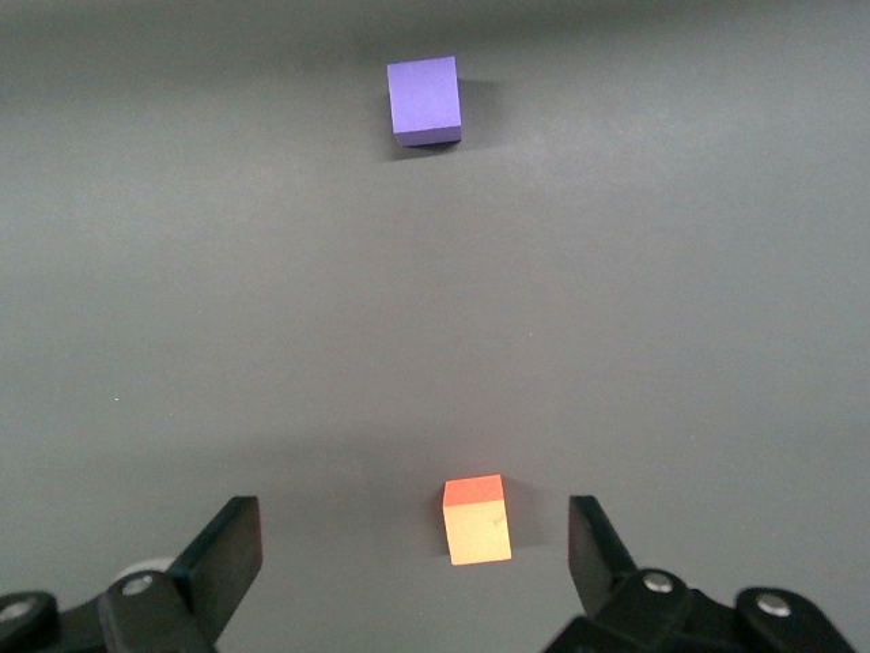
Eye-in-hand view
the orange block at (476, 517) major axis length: 8 centimetres.
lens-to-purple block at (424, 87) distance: 47 centimetres.
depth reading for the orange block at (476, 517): 52 centimetres.
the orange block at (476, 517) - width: 6 centimetres.
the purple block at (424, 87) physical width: 6 centimetres.
